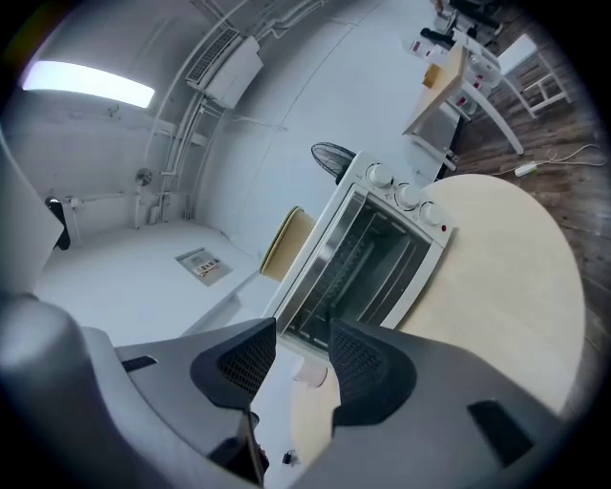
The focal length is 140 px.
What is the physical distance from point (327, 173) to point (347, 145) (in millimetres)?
416

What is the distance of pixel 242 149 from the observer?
1.706 m

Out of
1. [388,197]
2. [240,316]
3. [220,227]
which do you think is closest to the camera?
[388,197]

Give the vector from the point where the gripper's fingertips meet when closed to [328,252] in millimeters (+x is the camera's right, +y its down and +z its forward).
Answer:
(49, -45, 123)

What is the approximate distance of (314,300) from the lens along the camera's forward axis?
27.9cm

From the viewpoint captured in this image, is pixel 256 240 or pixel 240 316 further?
pixel 256 240

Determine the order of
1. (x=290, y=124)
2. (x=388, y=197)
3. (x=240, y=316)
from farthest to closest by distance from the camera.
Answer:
(x=290, y=124)
(x=240, y=316)
(x=388, y=197)

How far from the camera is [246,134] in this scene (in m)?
1.635

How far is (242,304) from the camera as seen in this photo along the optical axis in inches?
56.05

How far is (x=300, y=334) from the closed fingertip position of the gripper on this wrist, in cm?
23.0

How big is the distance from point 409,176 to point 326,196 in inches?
40.47

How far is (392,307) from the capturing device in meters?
0.250

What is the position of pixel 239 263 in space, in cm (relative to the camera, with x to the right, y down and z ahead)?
(-84.2, 20.5, 181.2)

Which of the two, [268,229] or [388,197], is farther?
[268,229]

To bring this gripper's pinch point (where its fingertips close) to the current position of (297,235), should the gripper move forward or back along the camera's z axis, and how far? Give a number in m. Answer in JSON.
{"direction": "forward", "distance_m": 0.160}

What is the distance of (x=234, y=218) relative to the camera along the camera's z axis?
2.005 metres

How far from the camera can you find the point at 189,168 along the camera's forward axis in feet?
5.682

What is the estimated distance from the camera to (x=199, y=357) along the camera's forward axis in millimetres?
42

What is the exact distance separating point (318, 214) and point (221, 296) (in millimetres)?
1399

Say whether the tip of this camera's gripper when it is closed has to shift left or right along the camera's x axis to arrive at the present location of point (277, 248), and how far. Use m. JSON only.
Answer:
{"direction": "left", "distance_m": 0.042}

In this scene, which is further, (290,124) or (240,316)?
(290,124)

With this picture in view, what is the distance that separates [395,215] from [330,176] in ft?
5.143

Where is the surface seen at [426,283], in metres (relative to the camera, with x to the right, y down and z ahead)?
(0.269, 0.077, 0.253)

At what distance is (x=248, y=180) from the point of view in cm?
181.2

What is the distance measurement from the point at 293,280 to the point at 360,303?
0.600 ft

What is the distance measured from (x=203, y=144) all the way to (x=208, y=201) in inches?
35.80

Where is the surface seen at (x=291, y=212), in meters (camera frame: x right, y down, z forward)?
(-0.021, -0.066, 0.265)
